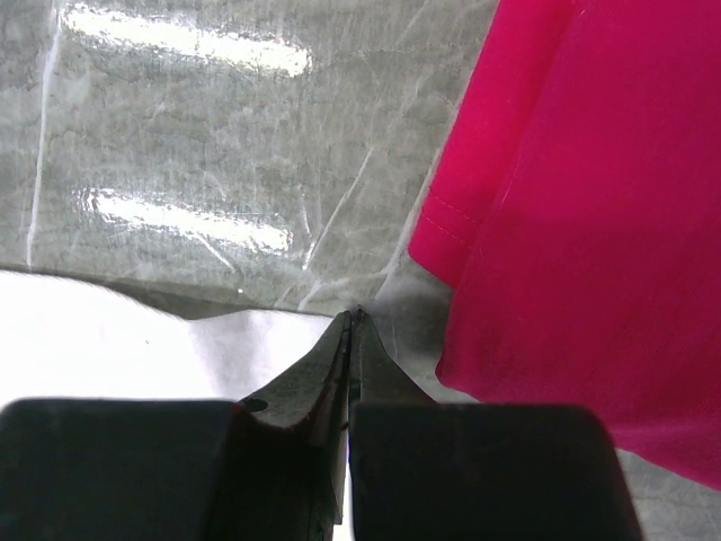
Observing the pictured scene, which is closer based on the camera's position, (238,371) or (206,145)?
(206,145)

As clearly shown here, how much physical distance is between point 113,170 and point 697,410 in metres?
0.176

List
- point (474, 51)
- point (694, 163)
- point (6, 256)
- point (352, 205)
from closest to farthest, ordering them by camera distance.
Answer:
point (694, 163) < point (474, 51) < point (352, 205) < point (6, 256)

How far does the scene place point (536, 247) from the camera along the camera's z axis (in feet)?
0.335

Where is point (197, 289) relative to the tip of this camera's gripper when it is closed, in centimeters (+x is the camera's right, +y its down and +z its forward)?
(-5.4, -1.1, 0.4)

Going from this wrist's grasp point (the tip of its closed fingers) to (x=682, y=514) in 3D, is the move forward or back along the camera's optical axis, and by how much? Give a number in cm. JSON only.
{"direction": "forward", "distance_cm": 1.9}

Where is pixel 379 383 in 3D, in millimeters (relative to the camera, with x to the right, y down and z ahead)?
(2, 23, 87)

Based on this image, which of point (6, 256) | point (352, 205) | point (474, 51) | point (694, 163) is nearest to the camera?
point (694, 163)

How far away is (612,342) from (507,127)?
5.7 cm

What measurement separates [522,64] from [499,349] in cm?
6.9

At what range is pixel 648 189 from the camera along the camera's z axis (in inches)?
3.56

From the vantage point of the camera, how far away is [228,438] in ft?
0.110

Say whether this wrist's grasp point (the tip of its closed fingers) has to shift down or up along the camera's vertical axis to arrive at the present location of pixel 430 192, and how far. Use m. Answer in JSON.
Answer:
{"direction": "up", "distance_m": 0.039}

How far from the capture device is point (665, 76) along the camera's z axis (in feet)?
0.268

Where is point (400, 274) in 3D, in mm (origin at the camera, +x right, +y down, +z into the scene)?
(10, 2, 142)

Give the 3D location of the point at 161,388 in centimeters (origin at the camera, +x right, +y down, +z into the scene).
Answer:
(-8.3, 4.8, 17.5)

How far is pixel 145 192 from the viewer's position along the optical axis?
0.141 metres

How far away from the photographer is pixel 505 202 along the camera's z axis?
0.101 m

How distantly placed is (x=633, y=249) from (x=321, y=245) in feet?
0.281

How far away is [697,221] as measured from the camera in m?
0.090

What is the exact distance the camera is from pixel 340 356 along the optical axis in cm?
10.5

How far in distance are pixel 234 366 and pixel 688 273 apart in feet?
0.469

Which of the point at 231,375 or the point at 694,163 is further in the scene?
the point at 231,375

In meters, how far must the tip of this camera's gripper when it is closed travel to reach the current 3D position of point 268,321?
0.031

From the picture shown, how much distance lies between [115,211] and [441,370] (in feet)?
0.385

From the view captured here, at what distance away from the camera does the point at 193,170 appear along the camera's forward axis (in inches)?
5.35

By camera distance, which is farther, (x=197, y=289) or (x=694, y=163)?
(x=197, y=289)
